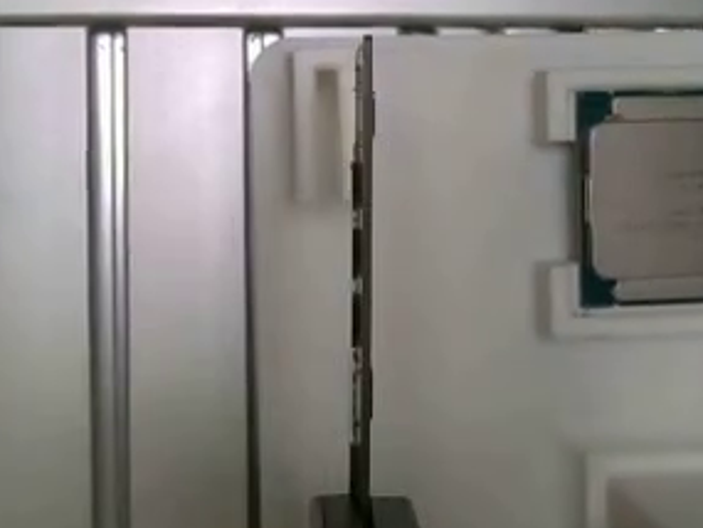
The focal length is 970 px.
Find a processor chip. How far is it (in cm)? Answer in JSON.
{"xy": [669, 161], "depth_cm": 23.2}
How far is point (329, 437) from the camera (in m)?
0.244
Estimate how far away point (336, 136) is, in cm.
22.4
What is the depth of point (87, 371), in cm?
24.7
